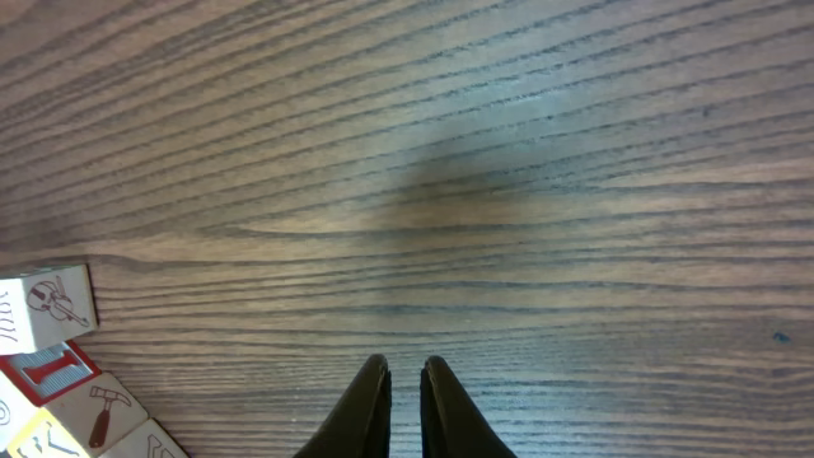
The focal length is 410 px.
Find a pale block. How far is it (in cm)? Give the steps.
Position in the image: (46, 298)
Edge pixels: (36, 272), (50, 347)
Size in the image = sqrt((50 - 36)^2 + (347 - 272)^2) = 76 px
Actual size ≈ 3.1 cm
Distance from the camera = focal length * actual size / size in the image = 410 * 3.1 / 76 = 16.7 cm
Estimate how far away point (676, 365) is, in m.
0.149
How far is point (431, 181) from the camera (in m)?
0.157
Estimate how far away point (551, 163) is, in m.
0.149
